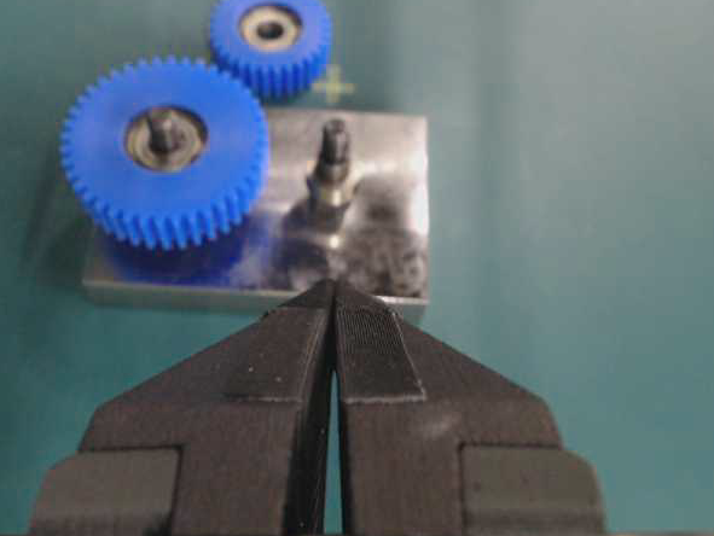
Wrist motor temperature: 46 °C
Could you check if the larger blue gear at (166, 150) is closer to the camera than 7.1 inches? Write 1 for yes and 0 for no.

0

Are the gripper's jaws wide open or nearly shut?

The jaws are nearly shut, with their tips close together.

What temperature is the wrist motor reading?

The wrist motor is reading 46 °C.

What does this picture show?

A dark gripper points toward a shiny metal plate with two posts, one carrying a large blue gear, while a smaller blue gear lies behind the plate on a green surface.

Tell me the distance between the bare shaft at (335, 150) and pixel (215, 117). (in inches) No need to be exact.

about 2 inches

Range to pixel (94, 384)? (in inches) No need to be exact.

about 13 inches

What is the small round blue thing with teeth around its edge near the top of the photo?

It is a small gear with a metal ring in its centre.

